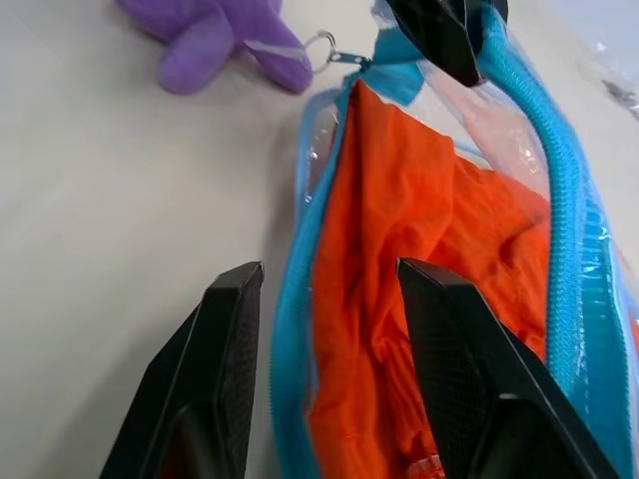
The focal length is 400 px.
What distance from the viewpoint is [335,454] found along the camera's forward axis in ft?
0.332

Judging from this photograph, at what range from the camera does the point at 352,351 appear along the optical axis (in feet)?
0.385

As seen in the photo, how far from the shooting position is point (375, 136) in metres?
0.151

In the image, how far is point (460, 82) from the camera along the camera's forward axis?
0.120 meters

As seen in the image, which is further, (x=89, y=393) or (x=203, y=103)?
(x=203, y=103)

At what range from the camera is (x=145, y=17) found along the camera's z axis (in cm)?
19.0

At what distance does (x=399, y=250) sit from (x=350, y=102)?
6.5 centimetres

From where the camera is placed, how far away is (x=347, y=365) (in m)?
0.114

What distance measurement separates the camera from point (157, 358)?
6.5 cm

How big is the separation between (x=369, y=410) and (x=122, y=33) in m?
0.212

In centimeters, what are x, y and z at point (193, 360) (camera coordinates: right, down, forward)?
(-1.9, 2.0, 6.4)

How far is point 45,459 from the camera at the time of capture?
104 mm

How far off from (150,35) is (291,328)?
0.584 feet

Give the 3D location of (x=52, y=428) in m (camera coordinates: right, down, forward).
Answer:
(-0.072, 0.052, 0.108)

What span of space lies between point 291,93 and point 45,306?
0.533 ft

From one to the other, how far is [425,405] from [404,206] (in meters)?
0.079

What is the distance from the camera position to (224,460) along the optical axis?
65 millimetres

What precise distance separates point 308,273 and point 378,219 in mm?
31

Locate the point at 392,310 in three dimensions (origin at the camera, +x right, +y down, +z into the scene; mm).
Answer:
(26, 23, 128)

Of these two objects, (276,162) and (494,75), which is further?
(276,162)
